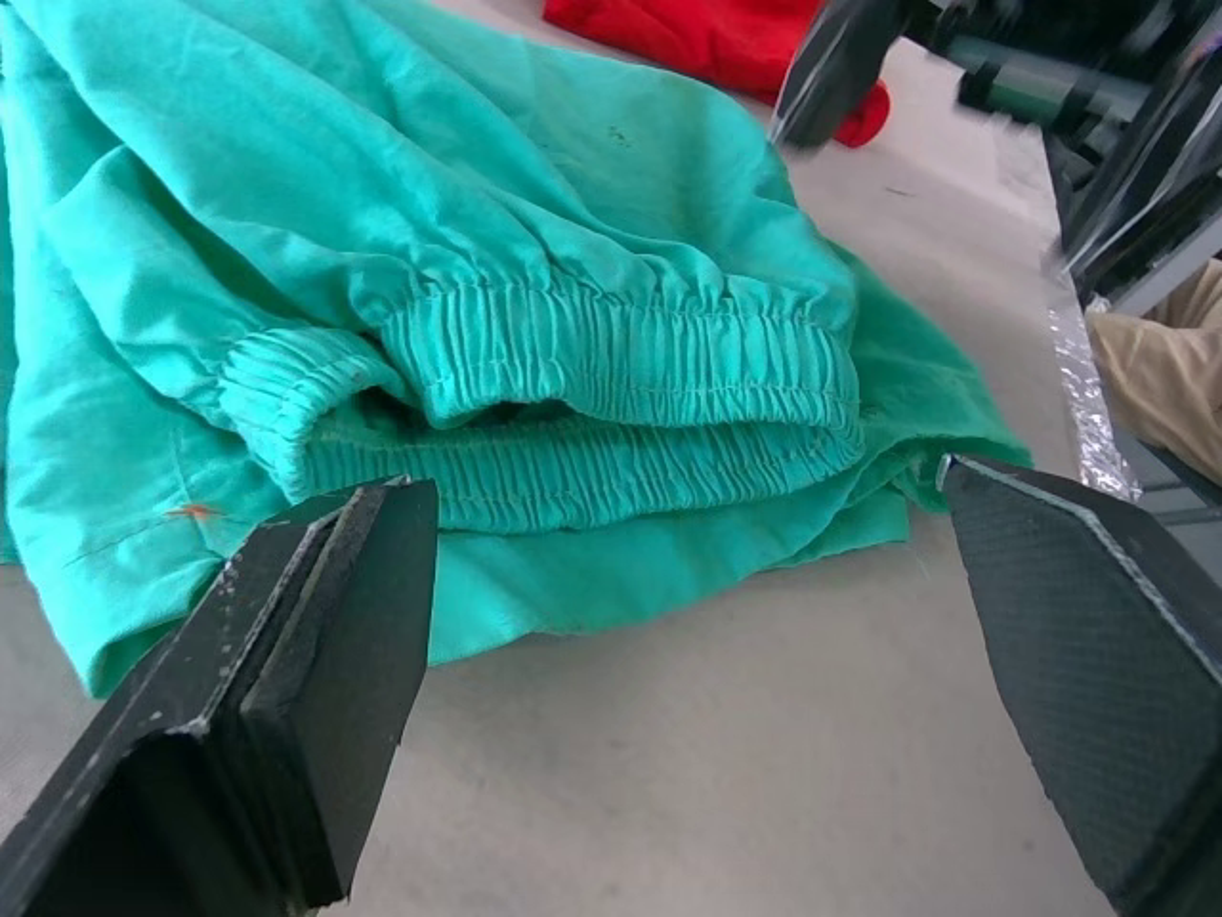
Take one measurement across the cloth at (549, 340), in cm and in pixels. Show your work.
True span ≈ 21.4 cm
Edges: (16, 347), (940, 335)
Span in the image = √((940 - 16)² + (347 - 335)²) = 924 px
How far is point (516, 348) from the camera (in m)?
0.131
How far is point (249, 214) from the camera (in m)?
0.127
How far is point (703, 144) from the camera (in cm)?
20.3
